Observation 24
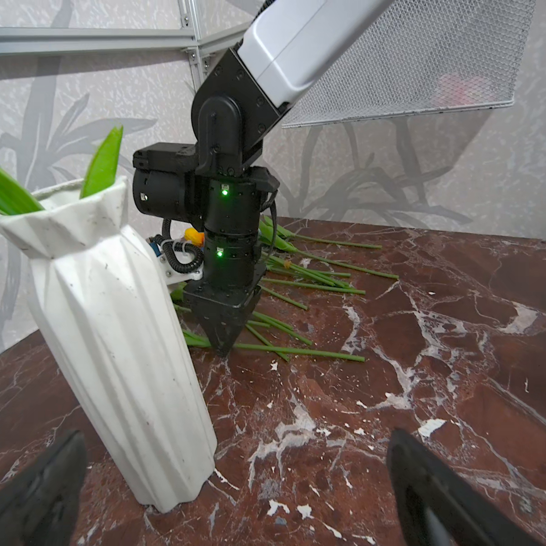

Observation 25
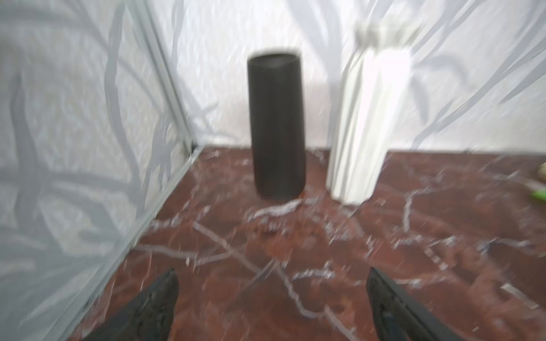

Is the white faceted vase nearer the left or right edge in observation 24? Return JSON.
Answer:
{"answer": "left"}
